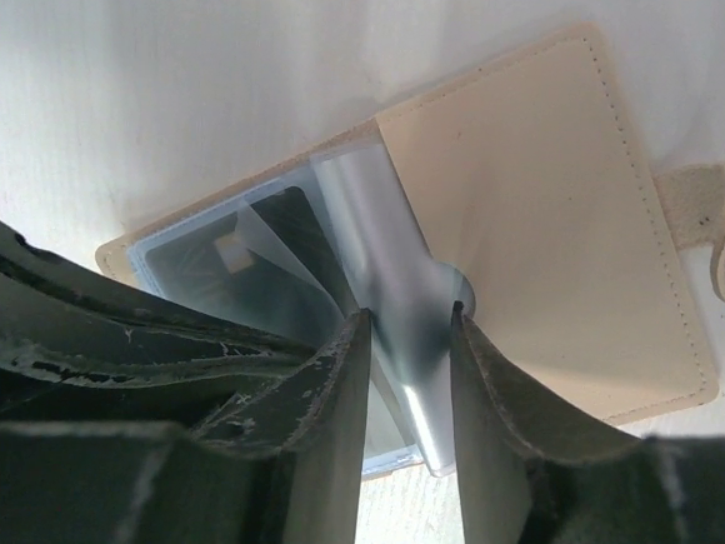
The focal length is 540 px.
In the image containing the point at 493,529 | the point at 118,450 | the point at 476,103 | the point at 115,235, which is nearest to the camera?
the point at 118,450

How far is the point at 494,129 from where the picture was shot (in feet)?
0.446

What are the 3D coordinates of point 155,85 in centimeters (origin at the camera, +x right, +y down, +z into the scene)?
(-6.1, -5.5, 16.4)

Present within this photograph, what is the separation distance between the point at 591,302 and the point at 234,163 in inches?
4.34

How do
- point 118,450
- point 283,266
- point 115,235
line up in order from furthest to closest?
point 115,235
point 283,266
point 118,450

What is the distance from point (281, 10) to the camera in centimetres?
14.5

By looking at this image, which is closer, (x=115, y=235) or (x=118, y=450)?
(x=118, y=450)

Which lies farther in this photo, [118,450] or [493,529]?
[493,529]

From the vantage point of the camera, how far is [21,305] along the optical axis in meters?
0.078

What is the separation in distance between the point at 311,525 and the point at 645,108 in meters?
0.118

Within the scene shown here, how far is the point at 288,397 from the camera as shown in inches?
3.53

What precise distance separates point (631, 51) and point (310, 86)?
0.083 m

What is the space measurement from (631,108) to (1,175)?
19.9 centimetres

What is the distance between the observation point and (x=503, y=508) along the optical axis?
65mm

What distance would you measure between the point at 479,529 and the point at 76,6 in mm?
175

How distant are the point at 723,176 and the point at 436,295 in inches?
3.06

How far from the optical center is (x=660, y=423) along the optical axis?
0.147 meters

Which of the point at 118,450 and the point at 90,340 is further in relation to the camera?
the point at 90,340

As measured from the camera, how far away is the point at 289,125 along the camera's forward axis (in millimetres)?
154

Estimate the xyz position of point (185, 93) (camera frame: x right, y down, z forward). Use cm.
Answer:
(-5.1, -5.2, 16.2)

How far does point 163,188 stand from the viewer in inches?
6.85

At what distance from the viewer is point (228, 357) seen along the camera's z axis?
0.396 ft

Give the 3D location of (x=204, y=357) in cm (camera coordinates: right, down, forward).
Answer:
(-3.2, 1.7, 11.4)
